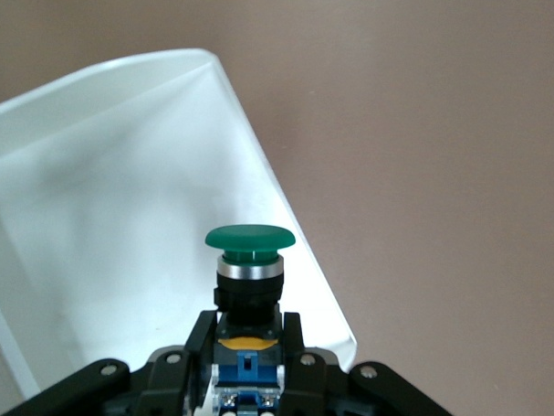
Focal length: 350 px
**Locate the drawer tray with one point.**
(108,212)

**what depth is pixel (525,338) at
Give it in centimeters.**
37.2 cm

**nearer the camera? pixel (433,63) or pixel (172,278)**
Pixel (172,278)

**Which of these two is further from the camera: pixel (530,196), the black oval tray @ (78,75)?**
I can't tell, because I don't see any black oval tray.

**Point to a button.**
(249,250)

